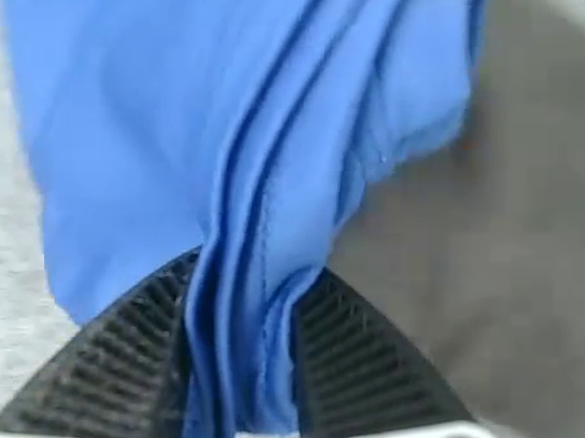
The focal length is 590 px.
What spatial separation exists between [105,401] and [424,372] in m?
0.049

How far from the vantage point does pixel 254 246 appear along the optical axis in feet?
0.396

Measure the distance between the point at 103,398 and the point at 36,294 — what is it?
17.4 centimetres

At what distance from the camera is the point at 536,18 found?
0.210 meters

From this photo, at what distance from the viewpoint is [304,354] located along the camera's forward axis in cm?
10.3

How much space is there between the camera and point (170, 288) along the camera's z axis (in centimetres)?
11.7

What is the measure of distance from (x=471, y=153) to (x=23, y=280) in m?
0.186

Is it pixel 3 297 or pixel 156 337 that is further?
pixel 3 297

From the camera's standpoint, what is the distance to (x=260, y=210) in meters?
0.120

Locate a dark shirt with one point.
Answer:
(542, 270)

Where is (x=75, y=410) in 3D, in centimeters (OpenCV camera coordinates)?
(-3.2, 2.8, 8.7)

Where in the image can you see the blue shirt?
(205, 101)

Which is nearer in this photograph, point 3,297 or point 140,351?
point 140,351

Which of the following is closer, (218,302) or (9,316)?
(218,302)

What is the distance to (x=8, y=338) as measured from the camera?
24.9 centimetres

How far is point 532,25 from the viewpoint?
21.0 cm

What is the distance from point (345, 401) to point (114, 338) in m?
0.040

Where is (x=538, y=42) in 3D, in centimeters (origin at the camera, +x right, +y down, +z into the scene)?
(8.9, -6.4, 21.3)

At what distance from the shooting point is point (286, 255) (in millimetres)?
121
